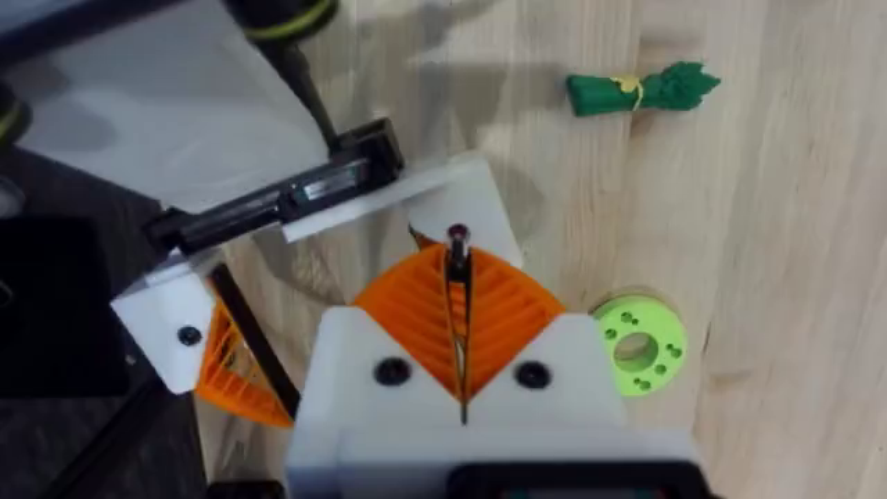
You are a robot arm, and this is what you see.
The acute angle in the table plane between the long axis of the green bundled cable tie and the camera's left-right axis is 3°.
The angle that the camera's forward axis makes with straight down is 19°.
